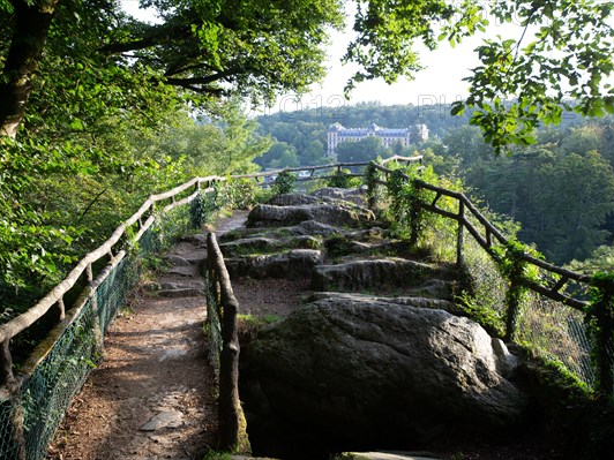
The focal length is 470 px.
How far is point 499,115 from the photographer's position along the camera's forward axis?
13.5 feet

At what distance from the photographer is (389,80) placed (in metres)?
9.36

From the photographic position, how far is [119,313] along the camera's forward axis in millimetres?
6985

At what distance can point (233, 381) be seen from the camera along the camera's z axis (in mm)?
3921

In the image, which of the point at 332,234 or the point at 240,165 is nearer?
the point at 332,234

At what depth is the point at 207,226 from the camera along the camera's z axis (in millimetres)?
13676

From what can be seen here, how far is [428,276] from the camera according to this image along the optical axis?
8.39m

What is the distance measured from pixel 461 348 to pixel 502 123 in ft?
8.59

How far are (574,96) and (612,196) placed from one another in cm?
5501

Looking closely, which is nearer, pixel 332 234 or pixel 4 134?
pixel 4 134

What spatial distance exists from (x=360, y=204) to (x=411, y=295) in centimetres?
819

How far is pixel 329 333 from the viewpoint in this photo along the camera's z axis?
5.46m

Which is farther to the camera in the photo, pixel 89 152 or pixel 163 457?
pixel 89 152

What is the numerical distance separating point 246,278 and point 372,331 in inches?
151

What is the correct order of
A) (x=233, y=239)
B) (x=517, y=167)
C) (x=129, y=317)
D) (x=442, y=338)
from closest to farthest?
(x=442, y=338) < (x=129, y=317) < (x=233, y=239) < (x=517, y=167)

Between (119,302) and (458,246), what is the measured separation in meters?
5.79

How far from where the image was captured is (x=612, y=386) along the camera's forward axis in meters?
4.56

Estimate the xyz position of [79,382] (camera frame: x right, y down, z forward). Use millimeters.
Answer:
(-2361, 1578, 4797)

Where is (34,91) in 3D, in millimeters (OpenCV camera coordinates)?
(-3416, -1732, 5789)

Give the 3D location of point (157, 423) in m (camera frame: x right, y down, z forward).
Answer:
(-1.40, 1.81, 4.35)

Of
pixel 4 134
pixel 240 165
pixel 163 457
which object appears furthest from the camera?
pixel 240 165

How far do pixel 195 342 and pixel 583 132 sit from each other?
67.5 m

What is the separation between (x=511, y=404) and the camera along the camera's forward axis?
16.8 feet
